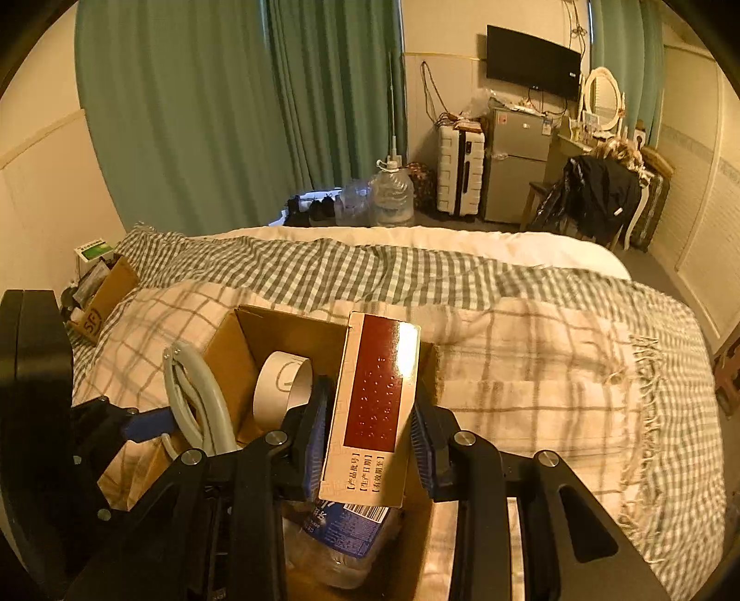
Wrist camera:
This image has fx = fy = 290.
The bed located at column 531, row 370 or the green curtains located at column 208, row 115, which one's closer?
the bed
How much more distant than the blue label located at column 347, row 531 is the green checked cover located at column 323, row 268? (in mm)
292 mm
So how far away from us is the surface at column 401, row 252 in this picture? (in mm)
455 mm
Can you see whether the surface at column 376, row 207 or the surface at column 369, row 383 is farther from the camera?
the surface at column 376, row 207
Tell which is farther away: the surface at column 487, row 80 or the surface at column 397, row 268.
the surface at column 487, row 80
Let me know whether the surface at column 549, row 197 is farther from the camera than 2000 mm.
no
